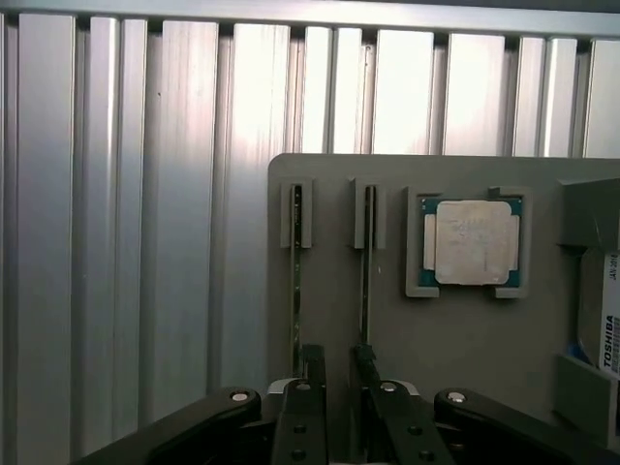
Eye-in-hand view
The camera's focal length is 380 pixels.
The holder at x=320, y=171 appears at a camera distance of 207 millimetres.
As the crow flies, the holder at x=320, y=171 to the ram at x=368, y=263 is 58 millimetres.
Comparing how far the ram at x=368, y=263 and the point at x=283, y=312 are from the camera, the farther is the point at x=283, y=312.
Along the camera's viewing axis, the point at x=253, y=109 is 212 millimetres out.
